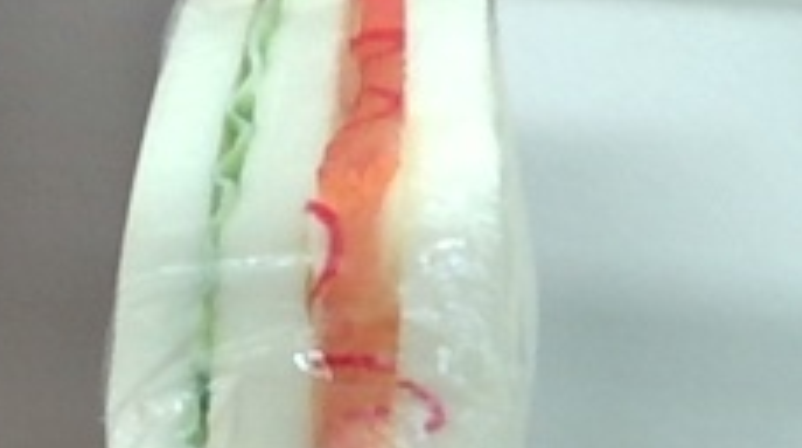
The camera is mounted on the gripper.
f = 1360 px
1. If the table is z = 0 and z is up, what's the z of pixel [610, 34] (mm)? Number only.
0
